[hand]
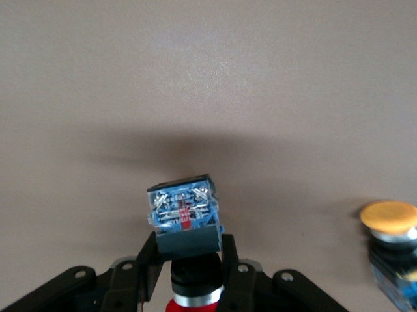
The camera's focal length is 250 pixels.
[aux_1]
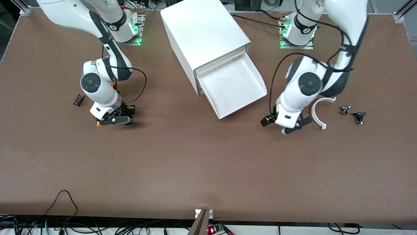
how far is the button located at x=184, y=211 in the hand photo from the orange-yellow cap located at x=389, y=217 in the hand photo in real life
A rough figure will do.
16cm.

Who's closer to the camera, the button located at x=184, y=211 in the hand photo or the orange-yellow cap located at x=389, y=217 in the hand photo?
The button.

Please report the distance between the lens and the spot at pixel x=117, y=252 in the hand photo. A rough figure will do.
21cm.

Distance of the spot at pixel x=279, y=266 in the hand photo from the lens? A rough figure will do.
22cm.

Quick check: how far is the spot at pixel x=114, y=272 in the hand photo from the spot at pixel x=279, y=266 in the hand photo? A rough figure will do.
15cm.

